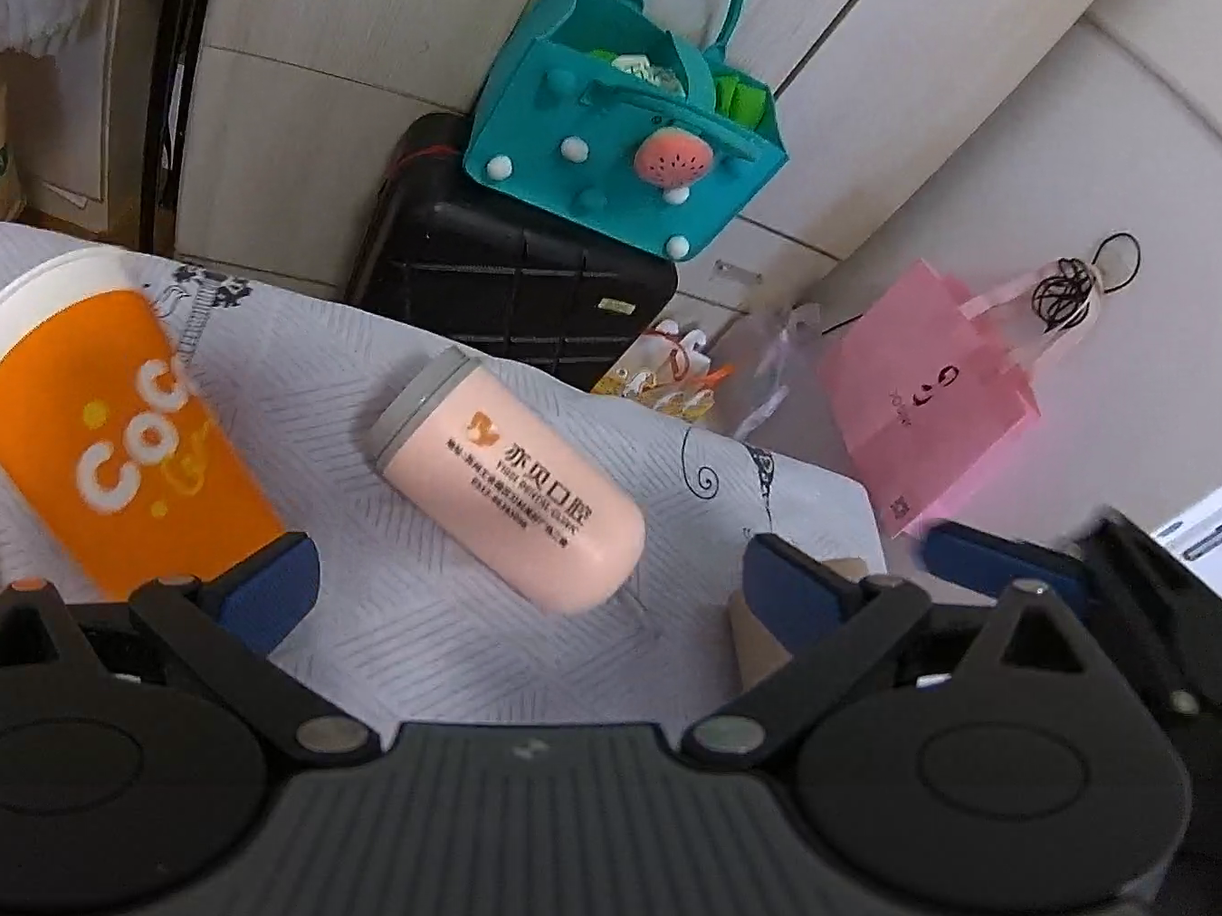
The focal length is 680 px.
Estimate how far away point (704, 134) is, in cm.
61.2
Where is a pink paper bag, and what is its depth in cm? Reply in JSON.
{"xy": [933, 403], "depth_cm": 79.5}
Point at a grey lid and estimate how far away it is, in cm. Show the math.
Pixel: (422, 406)
Endpoints: (370, 454), (465, 351)
Size in pixels = √((465 − 370)² + (454 − 351)²) = 140 px
Real size ≈ 5.6 cm
Depth = focal length × real size ÷ size in pixels = 680 × 5.6 ÷ 140 = 27.2 cm
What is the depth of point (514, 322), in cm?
81.1
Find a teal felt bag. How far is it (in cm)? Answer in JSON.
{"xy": [625, 122], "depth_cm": 61.2}
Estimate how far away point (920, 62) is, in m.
0.75
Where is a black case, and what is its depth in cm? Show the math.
Pixel: (510, 285)
Endpoints: (378, 199), (666, 304)
Size in pixels = √((666 − 378)² + (304 − 199)²) = 307 px
Real size ≈ 36.3 cm
Depth = focal length × real size ÷ size in pixels = 680 × 36.3 ÷ 307 = 80.4 cm
